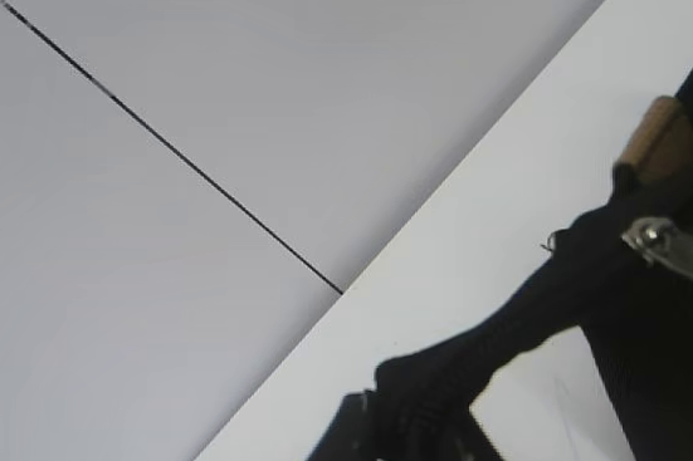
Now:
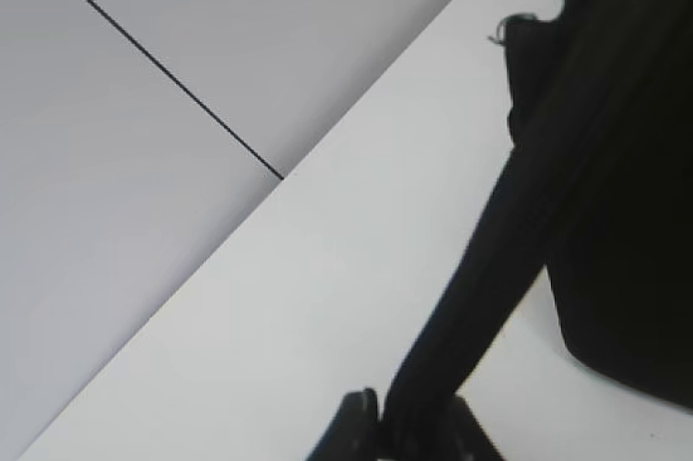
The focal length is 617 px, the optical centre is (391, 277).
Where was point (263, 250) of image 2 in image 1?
[325, 364]
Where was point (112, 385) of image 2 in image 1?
out of view
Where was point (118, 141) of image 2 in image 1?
[196, 269]
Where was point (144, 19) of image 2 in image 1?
[224, 162]
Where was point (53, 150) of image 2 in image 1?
[139, 280]
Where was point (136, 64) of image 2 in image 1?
[216, 201]
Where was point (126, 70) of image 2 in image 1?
[207, 207]
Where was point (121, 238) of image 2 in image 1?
[193, 356]
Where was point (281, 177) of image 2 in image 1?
[340, 292]
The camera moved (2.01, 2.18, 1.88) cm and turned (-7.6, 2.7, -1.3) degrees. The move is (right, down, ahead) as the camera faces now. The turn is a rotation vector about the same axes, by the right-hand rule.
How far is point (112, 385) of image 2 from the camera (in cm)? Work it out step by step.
In image 1: out of view, so can't triangulate
Estimated depth ≈ 46.9 cm
